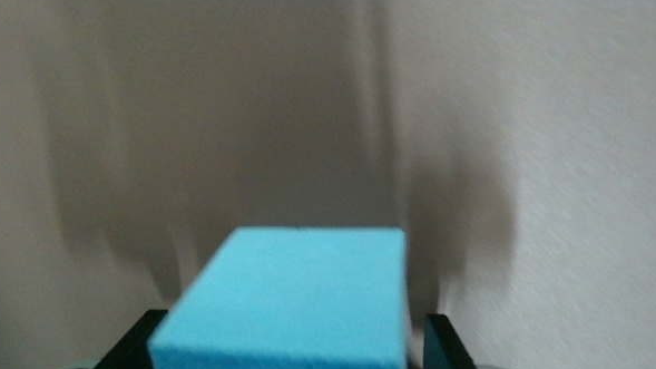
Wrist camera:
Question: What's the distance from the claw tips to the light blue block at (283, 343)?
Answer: 77 mm.

